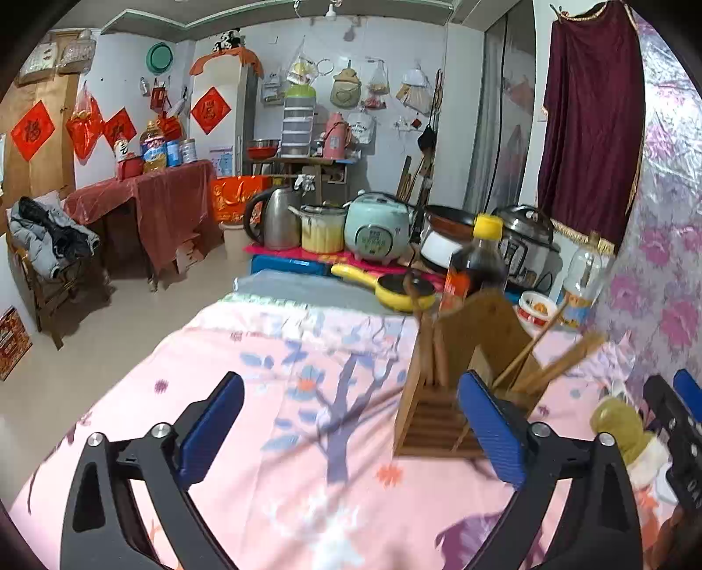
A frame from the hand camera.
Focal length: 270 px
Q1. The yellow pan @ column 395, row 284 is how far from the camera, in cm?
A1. Somewhere near 66.1 cm.

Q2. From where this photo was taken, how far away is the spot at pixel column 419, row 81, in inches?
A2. I'd say 64.2 in.

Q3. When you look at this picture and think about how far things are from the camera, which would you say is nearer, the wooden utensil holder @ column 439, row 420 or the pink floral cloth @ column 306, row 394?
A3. Going with the wooden utensil holder.

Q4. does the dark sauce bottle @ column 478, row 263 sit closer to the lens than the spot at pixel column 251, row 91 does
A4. Yes.

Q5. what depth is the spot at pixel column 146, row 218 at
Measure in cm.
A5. About 112.6 cm.

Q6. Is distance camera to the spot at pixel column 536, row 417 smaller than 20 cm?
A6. No.

